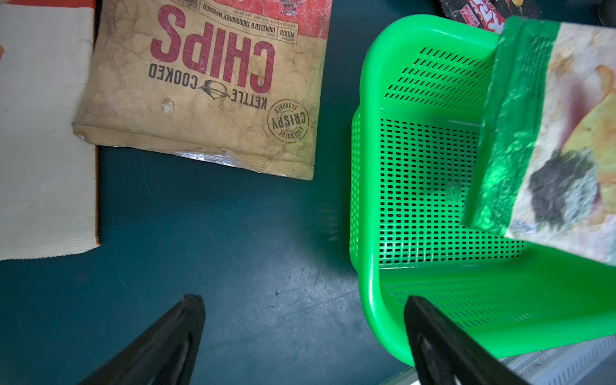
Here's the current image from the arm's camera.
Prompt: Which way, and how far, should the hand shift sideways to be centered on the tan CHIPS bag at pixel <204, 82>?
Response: 0.096 metres left, roughly.

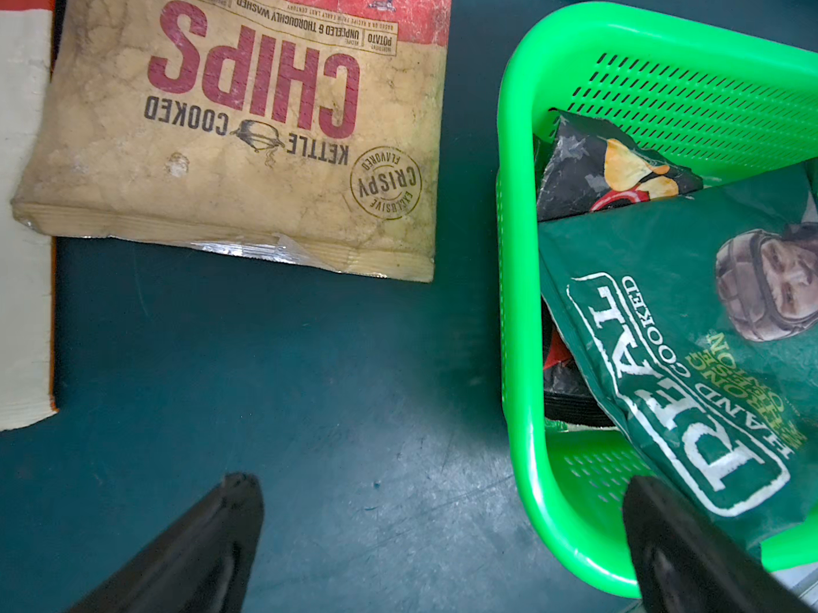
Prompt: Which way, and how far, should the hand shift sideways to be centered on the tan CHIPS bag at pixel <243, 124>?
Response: 0.113 metres left, roughly.

